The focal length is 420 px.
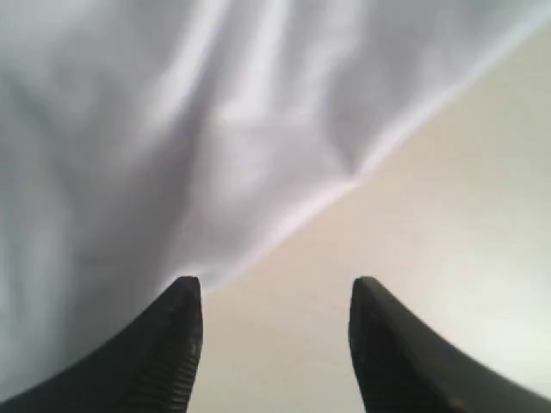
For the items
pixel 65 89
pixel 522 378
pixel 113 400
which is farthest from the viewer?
pixel 522 378

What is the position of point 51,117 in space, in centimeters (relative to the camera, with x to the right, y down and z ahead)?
(-8.8, -2.9, 16.8)

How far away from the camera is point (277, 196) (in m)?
0.19

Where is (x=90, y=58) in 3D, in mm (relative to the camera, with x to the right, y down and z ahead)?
(-71, -51, 166)

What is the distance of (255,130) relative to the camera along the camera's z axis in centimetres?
18.5

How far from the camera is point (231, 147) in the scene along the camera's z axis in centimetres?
18.5

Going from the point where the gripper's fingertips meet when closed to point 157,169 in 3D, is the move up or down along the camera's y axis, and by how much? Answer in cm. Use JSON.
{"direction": "up", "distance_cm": 4.2}

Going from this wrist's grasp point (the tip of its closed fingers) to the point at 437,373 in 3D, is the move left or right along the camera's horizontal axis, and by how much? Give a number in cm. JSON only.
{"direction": "right", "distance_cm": 2.6}

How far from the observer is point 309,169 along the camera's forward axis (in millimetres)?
189

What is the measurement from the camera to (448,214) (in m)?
0.20

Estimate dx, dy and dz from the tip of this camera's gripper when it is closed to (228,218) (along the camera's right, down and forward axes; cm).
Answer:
(-2.2, -2.1, 7.1)

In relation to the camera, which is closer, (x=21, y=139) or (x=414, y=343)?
(x=414, y=343)

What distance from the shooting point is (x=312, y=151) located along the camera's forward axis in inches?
7.40

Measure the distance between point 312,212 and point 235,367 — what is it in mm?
81

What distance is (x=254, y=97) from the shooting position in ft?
0.60

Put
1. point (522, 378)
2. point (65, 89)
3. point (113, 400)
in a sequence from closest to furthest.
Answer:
point (113, 400) < point (65, 89) < point (522, 378)

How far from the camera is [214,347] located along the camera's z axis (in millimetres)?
195

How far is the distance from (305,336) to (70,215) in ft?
0.39

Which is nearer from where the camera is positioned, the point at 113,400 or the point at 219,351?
the point at 113,400

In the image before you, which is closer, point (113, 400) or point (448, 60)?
point (113, 400)

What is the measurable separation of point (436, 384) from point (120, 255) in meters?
0.15

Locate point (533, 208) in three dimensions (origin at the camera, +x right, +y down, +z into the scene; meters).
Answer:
(0.132, 0.009, 0.218)

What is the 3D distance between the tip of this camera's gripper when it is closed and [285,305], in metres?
0.08

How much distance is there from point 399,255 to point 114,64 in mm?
150

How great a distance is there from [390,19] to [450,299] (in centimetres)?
13.8

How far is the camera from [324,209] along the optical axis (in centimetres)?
19.3
